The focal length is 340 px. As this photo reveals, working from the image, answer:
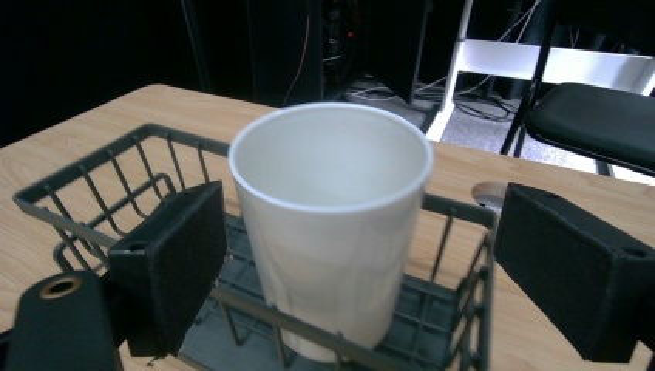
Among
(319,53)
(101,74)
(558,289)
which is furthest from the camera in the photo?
(319,53)

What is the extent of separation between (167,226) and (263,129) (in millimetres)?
81

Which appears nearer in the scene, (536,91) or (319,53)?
(536,91)

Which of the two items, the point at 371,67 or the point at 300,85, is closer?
the point at 300,85

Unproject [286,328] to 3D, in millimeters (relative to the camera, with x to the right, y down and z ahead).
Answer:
(-15, 52, 122)

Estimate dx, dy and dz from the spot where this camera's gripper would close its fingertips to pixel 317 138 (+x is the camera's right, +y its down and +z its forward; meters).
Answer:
(-0.013, -0.028, 0.045)

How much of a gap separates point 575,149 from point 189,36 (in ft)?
4.535

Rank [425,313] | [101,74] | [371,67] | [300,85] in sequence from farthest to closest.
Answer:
1. [371,67]
2. [300,85]
3. [101,74]
4. [425,313]

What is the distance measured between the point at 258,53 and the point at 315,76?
0.283 meters

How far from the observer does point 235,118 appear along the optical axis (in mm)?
465

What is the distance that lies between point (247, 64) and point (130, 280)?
1627mm

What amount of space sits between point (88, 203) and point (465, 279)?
34.0 centimetres

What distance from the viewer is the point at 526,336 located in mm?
219

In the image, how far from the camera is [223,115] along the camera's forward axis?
18.63 inches

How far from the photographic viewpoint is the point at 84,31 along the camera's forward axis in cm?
106.6

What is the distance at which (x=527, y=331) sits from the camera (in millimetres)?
221

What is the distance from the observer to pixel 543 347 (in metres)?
0.213

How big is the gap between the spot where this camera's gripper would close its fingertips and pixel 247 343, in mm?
132

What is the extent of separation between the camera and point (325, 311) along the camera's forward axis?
0.127m

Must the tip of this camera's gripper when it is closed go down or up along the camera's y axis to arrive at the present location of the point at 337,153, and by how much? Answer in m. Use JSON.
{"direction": "up", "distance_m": 0.022}

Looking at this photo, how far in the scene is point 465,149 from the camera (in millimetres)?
402

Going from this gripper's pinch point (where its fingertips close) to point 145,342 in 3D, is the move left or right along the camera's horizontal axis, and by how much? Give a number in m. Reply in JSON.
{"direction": "left", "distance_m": 0.044}

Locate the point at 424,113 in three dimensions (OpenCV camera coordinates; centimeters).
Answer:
(51.2, -37.7, 177.0)

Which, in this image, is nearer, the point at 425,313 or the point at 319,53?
the point at 425,313

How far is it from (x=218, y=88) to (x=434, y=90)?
121.3 centimetres

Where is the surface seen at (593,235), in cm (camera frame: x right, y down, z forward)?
(5.2, 1.0, 6.4)

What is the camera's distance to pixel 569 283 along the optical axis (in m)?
0.069
